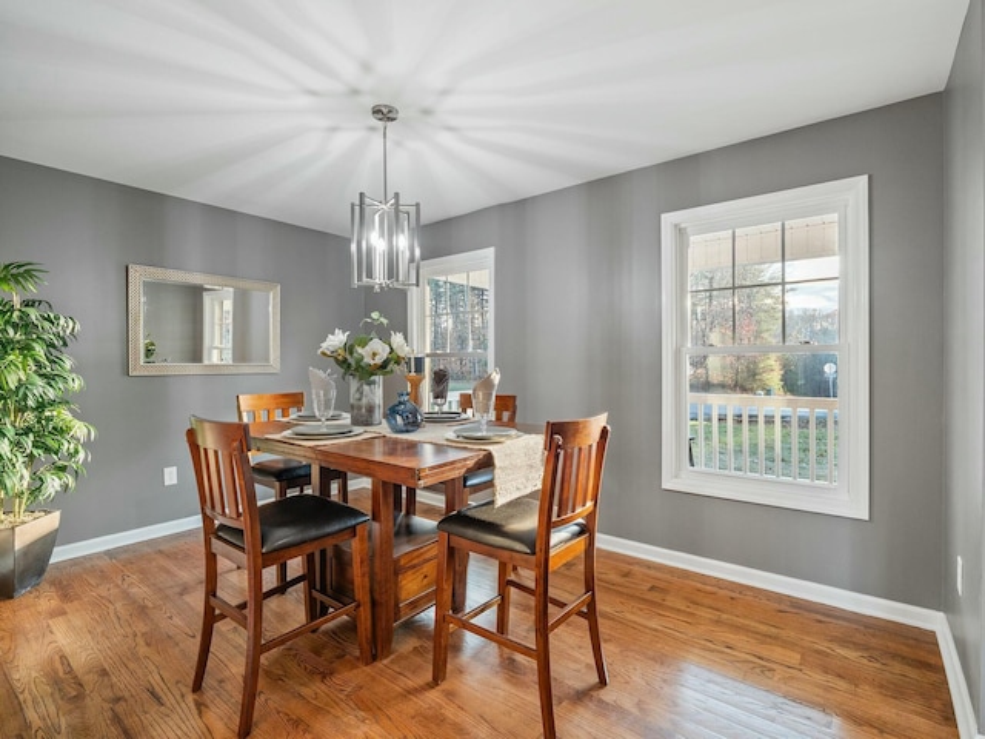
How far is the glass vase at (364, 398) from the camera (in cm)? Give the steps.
Opposite edges: (366, 379), (366, 426)
Physical span ≈ 23.7 cm
Span in the image = 426 − 379 = 47 px
Focal length ≈ 510 px
Distance = focal length × physical span / span in the image = 510 × 23.7 / 47 = 257.2 cm
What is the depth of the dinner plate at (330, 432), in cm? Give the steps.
Opposite edges: (288, 431), (364, 431)
Physical span ≈ 33.5 cm
Span in the image = 364 − 288 = 76 px
Distance = focal length × physical span / span in the image = 510 × 33.5 / 76 = 224.8 cm
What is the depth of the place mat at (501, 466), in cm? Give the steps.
Opposite edges: (445, 440), (544, 439)
Physical span ≈ 38.4 cm
Span in the image = √((544 − 445)² + (440 − 439)²) = 99 px
Distance = focal length × physical span / span in the image = 510 × 38.4 / 99 = 197.8 cm
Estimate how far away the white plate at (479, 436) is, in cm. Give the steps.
Opposite edges: (447, 435), (519, 435)
Physical span ≈ 29.9 cm
Span in the image = 519 − 447 = 72 px
Distance = focal length × physical span / span in the image = 510 × 29.9 / 72 = 211.8 cm
